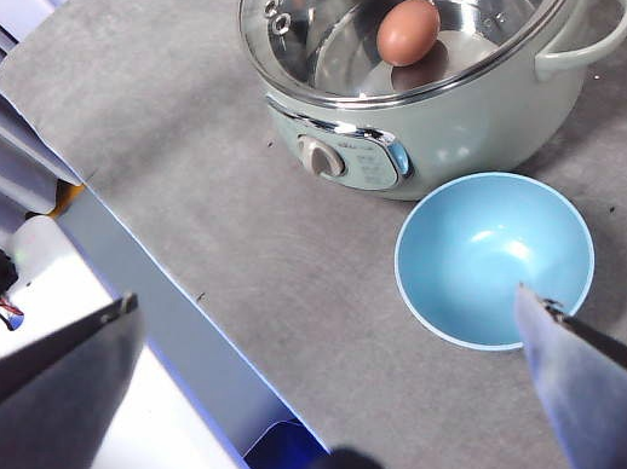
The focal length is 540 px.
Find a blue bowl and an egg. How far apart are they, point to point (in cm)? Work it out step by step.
Blue bowl: at (490, 232), depth ≈ 39.4 cm
Egg: at (407, 33), depth ≈ 41.3 cm
Offset in the image plane ≈ 16.1 cm
Depth offset = 41.3 − 39.4 = 1.9 cm
Total distance = √(offset in the image plane² + depth offset²) = √(16.1² + 1.9²) = 16.2 cm
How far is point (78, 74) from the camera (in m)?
0.69
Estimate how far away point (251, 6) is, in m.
0.42
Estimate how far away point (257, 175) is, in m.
0.51
